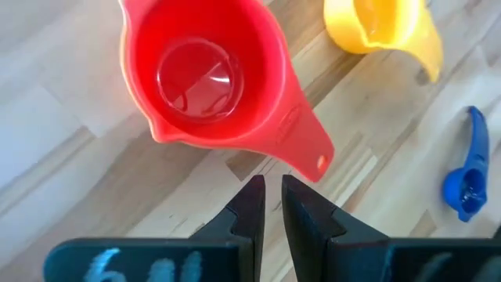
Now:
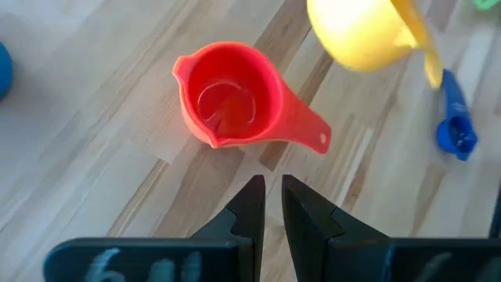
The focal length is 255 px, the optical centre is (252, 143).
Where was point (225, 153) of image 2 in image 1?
[185, 142]
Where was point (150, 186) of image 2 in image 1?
[61, 160]
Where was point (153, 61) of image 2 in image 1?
out of view
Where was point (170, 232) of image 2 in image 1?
[75, 230]
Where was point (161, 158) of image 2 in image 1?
[86, 126]
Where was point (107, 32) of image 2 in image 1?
out of view
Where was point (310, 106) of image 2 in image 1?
[314, 109]
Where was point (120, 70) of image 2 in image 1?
out of view
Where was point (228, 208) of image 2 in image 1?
on the gripper
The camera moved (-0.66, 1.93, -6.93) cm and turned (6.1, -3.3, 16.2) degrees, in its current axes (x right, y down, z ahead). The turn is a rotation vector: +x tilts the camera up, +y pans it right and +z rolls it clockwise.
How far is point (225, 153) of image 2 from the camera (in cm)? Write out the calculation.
Match in image 1: (185, 142)
Lens distortion: small
With the camera's turn undone = (185, 142) rotated by (-6.1, 3.3, -16.2) degrees = (206, 185)
Shift in y = 185 - 153 = 32 px
Pixels from centre = 185 - 143 = 42 px
Depth = (focal length * move down - pixels from centre * move ahead) / shift = (255 * 1.93 - 42 * (-6.93)) / 32 = (492.15 - (-291.06)) / 32 = 783.21 / 32 = 24.5 cm
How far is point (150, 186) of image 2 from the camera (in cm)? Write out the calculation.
Match in image 1: (61, 160)
Lens distortion: small
With the camera's turn undone = (61, 160) rotated by (-6.1, 3.3, -16.2) degrees = (94, 236)
Shift in x = 94 - 150 = -56 px
Pixels from centre = 94 - 252 = -158 px
Depth = (focal length * move right - pixels from centre * move ahead) / shift = (255 * (-0.66) - (-158) * (-6.93)) / (-56) = (-168.3 - 1094.94) / (-56) = -1263.24 / (-56) = 22.6 cm
